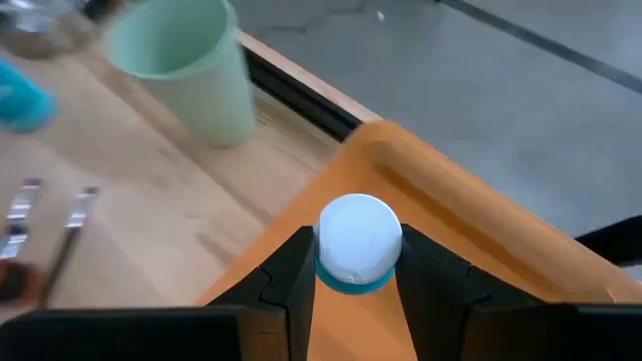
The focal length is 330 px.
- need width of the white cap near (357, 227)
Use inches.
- about 0.9 in
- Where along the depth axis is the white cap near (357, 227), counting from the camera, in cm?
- about 9.4 cm
